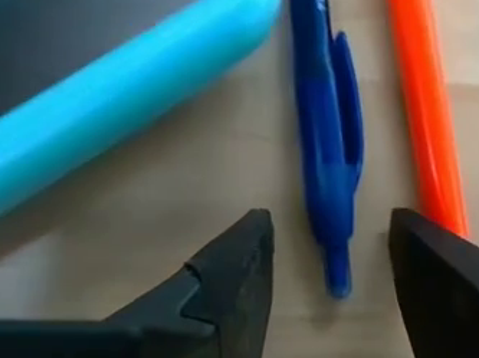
Q: Sweeping right in the camera image, does the gripper travel away from or toward the teal calculator?
A: away from
Q: If you were aiming the camera, would you swing it left or right to put the teal calculator dead centre?
A: left
